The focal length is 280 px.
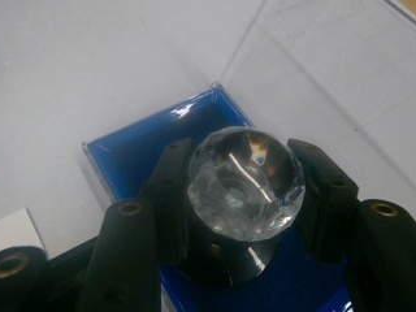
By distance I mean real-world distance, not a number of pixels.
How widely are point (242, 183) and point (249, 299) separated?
0.060 m

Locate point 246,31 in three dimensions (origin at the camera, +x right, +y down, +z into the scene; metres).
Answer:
(0.031, -0.099, 0.224)

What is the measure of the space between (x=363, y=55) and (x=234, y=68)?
0.113 meters

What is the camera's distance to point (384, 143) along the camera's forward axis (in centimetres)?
18.8

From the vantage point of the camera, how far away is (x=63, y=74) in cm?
18.6

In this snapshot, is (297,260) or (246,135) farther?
(297,260)

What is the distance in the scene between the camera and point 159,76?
19.4 cm

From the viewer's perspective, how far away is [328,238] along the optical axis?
0.079 m

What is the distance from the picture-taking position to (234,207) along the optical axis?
3.38 inches

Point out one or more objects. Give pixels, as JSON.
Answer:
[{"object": "clear faceted knob", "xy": [247, 182]}]

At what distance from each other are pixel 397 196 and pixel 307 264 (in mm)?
84

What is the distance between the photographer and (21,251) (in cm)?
6.2

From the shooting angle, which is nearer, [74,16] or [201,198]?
[201,198]

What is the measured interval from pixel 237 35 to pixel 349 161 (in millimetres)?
127

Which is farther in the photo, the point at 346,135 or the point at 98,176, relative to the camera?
the point at 346,135

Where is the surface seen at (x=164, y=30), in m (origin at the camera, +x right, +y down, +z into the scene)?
(-0.033, -0.095, 0.215)

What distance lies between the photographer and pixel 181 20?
22.2 cm

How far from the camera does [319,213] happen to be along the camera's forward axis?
0.258ft
